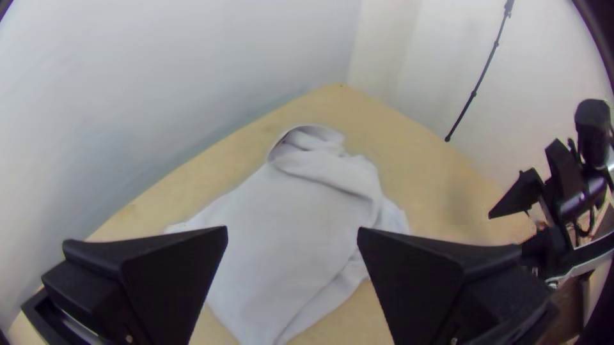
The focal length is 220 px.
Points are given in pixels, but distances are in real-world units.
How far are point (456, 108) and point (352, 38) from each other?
1.169 meters

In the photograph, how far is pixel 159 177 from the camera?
45.6 cm

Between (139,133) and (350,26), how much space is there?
0.776 m

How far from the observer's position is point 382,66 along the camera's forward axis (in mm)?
1120

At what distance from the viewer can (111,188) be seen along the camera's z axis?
35.8 centimetres

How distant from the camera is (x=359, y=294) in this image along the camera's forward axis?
0.244m

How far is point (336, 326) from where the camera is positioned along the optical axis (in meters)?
0.217

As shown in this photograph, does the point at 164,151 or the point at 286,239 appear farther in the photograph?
the point at 164,151

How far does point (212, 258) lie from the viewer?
0.288 feet

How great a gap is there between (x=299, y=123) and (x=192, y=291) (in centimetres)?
40.7

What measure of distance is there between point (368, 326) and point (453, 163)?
1.337ft

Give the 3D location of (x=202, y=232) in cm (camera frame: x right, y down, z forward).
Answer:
(-3.7, 2.3, 8.4)

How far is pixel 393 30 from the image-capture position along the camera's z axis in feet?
3.104

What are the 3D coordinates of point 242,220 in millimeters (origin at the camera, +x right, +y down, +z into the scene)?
(-67, 60, 294)

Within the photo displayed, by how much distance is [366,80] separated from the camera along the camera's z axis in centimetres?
105.8

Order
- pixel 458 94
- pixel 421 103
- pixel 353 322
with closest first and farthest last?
pixel 353 322 → pixel 458 94 → pixel 421 103

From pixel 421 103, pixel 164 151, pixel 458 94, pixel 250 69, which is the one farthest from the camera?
pixel 421 103

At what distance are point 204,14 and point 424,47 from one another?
1.605m

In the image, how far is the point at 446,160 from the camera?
0.418m

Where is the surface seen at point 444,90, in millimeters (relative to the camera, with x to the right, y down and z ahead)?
(1166, -661, 1295)

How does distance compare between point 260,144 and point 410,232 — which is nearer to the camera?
point 410,232

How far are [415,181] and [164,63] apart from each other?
1.707 ft

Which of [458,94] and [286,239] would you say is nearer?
[286,239]
